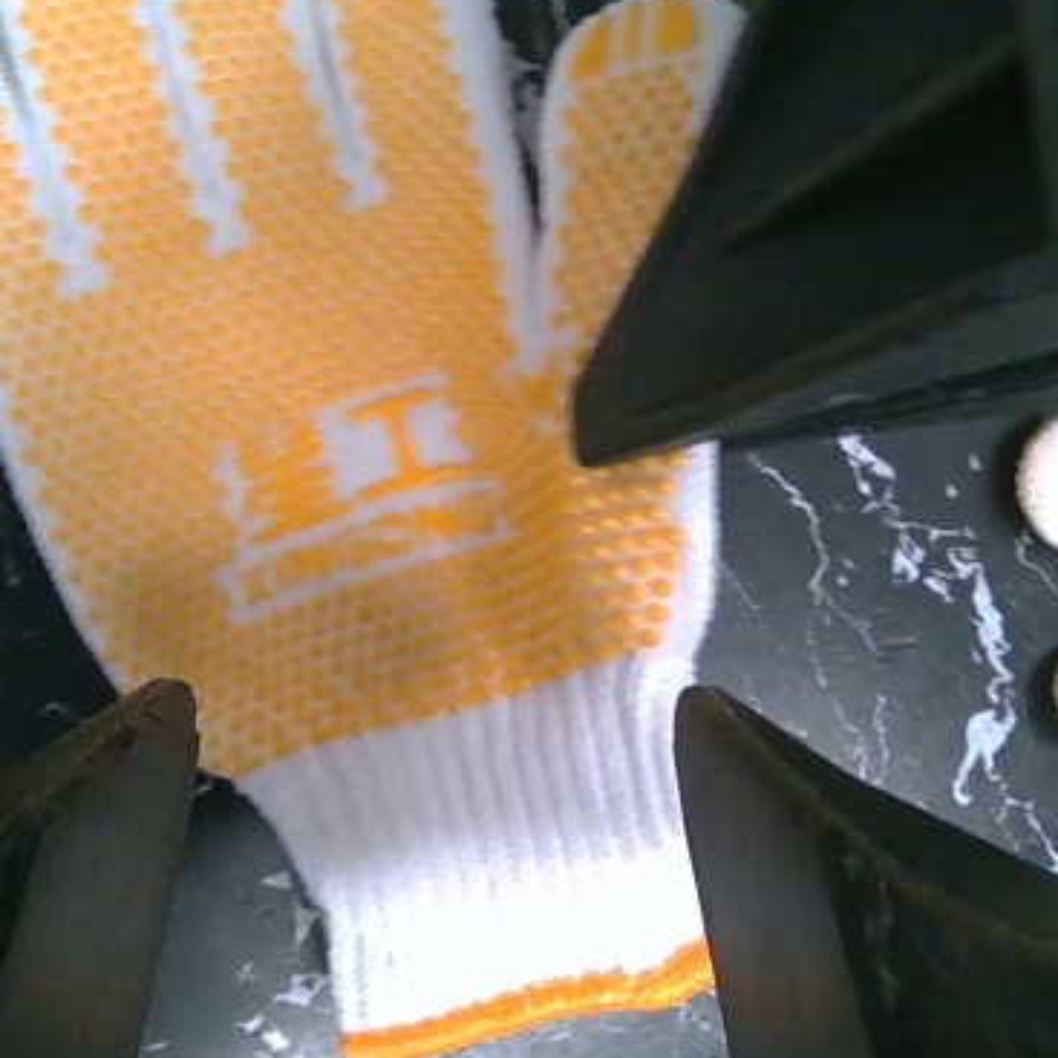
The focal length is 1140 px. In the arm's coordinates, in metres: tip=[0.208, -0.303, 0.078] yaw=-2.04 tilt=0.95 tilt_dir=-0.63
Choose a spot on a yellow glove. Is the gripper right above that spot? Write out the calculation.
Yellow glove: at (119, 217)
Going straight down, the gripper lands at: (383, 696)
Error right in the image ~ -0.046 m
Error up in the image ~ 0.081 m
Image right, in the arm's axes = (cos(yaw), sin(yaw)) = (cos(-2.04), sin(-2.04)) = (-0.452, -0.892)
Image up, in the arm's axes = (-sin(yaw), cos(yaw)) = (0.892, -0.452)
Move = error right * image right + error up * image up = -0.046 * (-0.452, -0.892) + 0.081 * (0.892, -0.452) = (0.093, 0.004) m
Goal = tip + move = (0.208, -0.303) + (0.093, 0.004) = (0.301, -0.299) m
Length of the move = sqrt(0.093**2 + 0.004**2) = 0.093 m
Lined up (within 0.02 m)? 0.093 >= 0.02, so no
